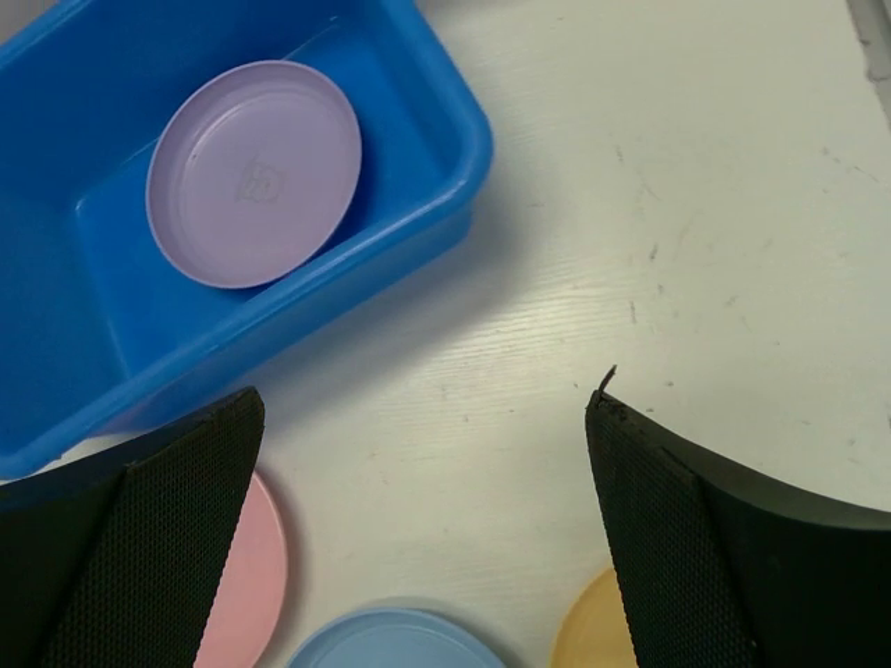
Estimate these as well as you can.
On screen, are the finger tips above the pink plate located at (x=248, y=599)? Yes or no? Yes.
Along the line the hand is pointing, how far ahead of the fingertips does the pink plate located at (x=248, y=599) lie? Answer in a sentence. For the fingertips to be even with the pink plate located at (x=248, y=599), the arm must advance 27 millimeters.
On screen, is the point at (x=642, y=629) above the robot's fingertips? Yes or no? No.
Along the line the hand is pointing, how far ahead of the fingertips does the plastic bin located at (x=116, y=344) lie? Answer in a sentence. For the fingertips to be even with the plastic bin located at (x=116, y=344), the arm must advance 220 millimeters.
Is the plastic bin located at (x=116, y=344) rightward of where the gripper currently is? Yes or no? no
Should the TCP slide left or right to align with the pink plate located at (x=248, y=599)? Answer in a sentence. Horizontally, the pink plate located at (x=248, y=599) is offset from the gripper to the left.
